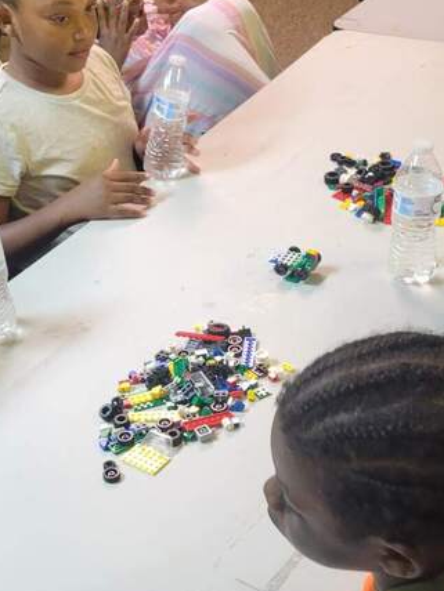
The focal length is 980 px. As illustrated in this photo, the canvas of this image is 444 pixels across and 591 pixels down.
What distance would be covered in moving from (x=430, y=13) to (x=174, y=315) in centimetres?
145

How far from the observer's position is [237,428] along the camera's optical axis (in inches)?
50.6

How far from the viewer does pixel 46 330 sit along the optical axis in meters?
1.49

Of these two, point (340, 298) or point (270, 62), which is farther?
point (270, 62)

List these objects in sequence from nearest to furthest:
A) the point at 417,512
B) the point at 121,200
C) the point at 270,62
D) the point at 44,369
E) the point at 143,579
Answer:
the point at 417,512
the point at 143,579
the point at 44,369
the point at 121,200
the point at 270,62

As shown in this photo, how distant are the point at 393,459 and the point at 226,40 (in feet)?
5.37

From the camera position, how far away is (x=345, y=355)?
90 centimetres

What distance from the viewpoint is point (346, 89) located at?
2217mm

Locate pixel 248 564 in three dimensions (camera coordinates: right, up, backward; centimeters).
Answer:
(3, -30, -109)

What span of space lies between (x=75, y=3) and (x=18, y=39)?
13cm

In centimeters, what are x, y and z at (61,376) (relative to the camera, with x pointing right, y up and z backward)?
(-23, -12, -140)

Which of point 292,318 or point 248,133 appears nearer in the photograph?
point 292,318

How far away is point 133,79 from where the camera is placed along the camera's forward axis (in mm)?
2304

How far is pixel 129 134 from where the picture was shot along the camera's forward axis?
79.9 inches

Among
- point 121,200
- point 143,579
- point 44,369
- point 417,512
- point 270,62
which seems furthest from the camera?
point 270,62

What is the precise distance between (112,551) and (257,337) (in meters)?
0.45

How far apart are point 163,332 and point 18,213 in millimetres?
636

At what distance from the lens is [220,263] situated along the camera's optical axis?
64.3 inches

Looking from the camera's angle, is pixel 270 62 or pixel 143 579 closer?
pixel 143 579

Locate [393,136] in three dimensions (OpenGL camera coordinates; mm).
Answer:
(341, 318, -2000)

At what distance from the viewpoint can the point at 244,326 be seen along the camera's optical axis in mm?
1474

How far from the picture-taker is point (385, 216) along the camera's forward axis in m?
1.73

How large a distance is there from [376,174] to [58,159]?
2.00 ft
